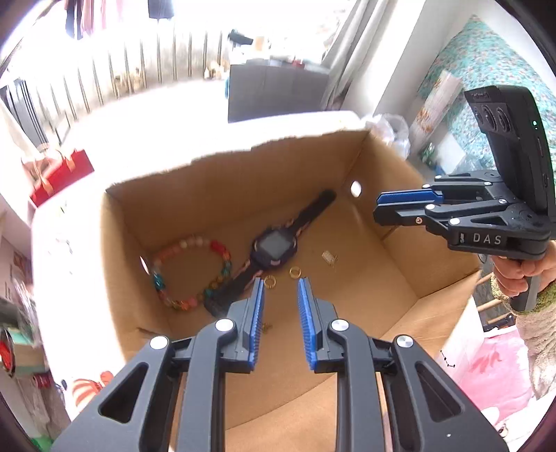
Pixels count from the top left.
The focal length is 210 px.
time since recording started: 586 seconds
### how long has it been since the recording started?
it's been 586 seconds since the recording started.

### which is deeper the black watch @ (x=275, y=245) or the spot at (x=442, y=148)
the spot at (x=442, y=148)

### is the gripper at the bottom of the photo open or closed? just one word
open

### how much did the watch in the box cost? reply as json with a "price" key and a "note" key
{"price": null, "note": "can't tell the price from the photo"}

### Tell me if the brown box @ (x=393, y=278) is farther away than the spot at (x=310, y=304).
yes

### When you look at this picture and think about how far things are from the camera, which would you say is nearer, the spot at (x=240, y=252) or the spot at (x=375, y=118)?
the spot at (x=240, y=252)

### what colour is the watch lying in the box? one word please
black

